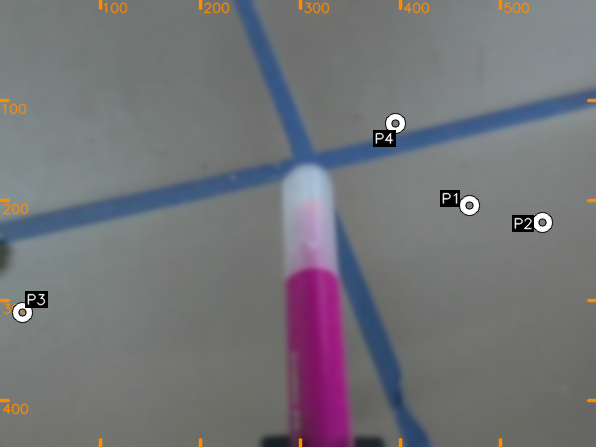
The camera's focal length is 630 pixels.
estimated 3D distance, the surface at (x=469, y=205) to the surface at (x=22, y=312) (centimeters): 19.9
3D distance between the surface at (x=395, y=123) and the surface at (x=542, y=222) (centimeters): 8.3
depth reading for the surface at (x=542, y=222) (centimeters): 29.3
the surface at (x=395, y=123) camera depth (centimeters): 31.0
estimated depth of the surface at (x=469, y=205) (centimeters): 29.2
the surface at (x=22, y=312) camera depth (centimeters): 24.5
